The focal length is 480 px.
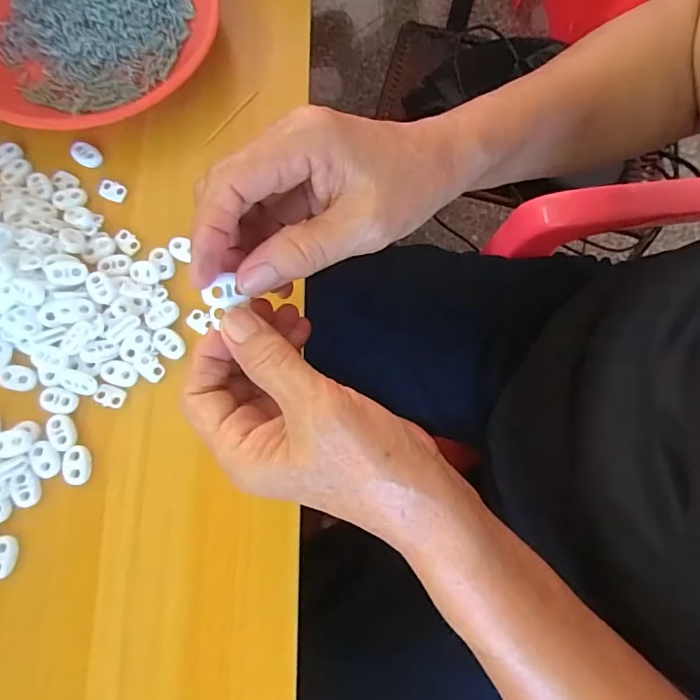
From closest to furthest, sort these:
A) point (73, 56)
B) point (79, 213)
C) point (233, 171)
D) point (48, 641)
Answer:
point (233, 171) < point (48, 641) < point (79, 213) < point (73, 56)

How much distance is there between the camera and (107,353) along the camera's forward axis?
0.301m

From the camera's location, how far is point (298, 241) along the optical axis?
20.8cm

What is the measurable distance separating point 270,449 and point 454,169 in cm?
15.9

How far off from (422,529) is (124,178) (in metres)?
0.309

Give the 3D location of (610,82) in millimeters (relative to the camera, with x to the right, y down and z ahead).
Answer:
(147, -151, 272)

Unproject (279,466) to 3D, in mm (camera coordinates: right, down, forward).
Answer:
(-29, 48, 199)

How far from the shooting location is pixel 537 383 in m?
0.405

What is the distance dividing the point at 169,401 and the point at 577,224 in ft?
1.144

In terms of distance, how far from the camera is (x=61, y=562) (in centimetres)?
27.6

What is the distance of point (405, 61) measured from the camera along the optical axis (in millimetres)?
635

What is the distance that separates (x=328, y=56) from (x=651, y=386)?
1012 mm

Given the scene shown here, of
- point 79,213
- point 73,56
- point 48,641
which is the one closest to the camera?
point 48,641

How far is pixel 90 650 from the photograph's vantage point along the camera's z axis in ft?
0.853

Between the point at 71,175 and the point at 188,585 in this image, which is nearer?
the point at 188,585

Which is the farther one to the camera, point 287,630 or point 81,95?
point 81,95

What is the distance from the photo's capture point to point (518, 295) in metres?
0.416

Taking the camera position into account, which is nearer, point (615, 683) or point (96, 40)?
point (615, 683)

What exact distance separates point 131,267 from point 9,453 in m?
0.132

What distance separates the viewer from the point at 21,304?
29.5cm

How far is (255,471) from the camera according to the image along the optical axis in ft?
0.658

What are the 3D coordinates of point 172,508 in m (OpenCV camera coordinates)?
(-0.107, 0.096, 0.292)

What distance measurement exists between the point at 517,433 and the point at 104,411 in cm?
31.3
